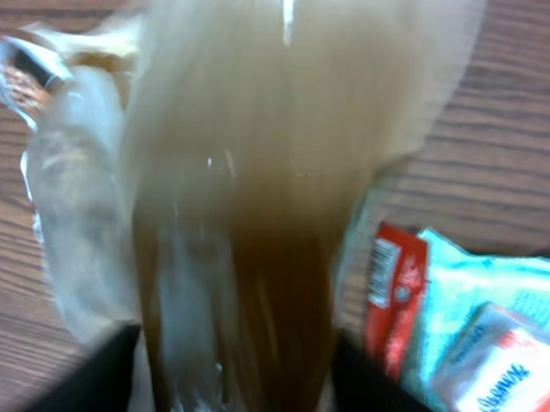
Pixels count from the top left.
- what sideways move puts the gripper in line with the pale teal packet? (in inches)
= 5.4 right
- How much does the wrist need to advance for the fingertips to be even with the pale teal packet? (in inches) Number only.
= 2.5
